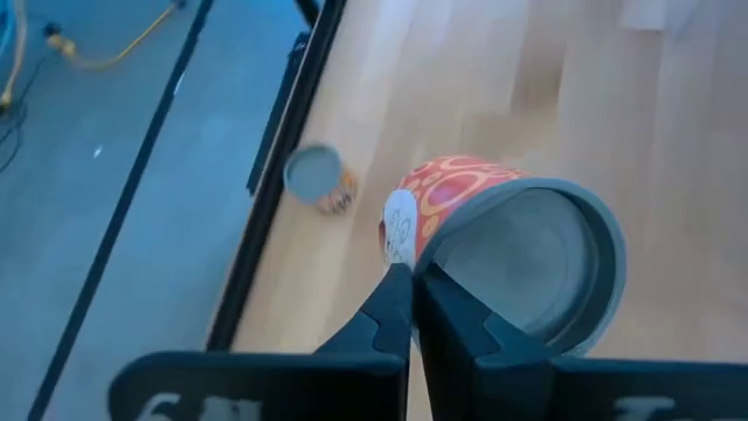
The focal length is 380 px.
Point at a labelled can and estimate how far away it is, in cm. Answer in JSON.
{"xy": [320, 181], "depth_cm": 39.3}
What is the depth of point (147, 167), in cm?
161.7
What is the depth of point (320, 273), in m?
0.421
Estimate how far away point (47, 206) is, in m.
1.686
